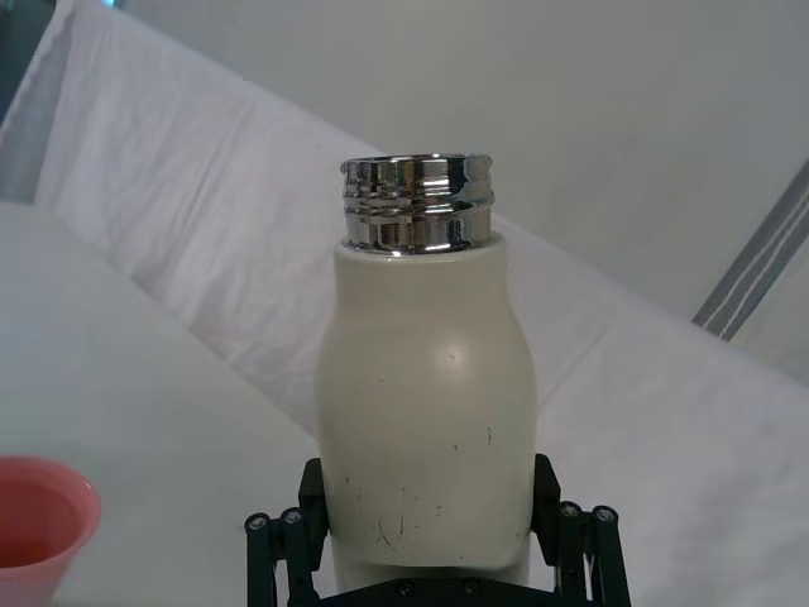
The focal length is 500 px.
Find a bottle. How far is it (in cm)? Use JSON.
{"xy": [425, 386], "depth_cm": 12.2}
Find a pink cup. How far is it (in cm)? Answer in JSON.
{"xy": [48, 502], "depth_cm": 24.5}
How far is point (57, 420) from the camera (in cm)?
38.8
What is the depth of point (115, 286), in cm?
64.9
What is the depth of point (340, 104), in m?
0.84
